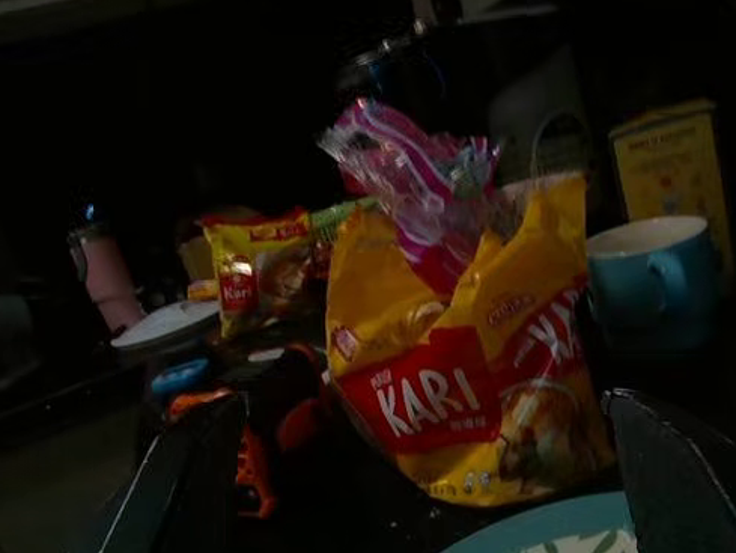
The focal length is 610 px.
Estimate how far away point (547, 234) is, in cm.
26.8
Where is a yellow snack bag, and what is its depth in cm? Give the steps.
Position in the image: (467, 383)
Edges: (329, 361), (575, 335)
Apparent size = √((575 − 329)² + (361 − 335)²) = 247 px
Real size ≈ 11.7 cm
Depth = focal length × real size / apparent size = 610 × 11.7 / 247 = 28.9 cm
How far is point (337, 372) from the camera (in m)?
0.30
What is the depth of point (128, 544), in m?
0.07
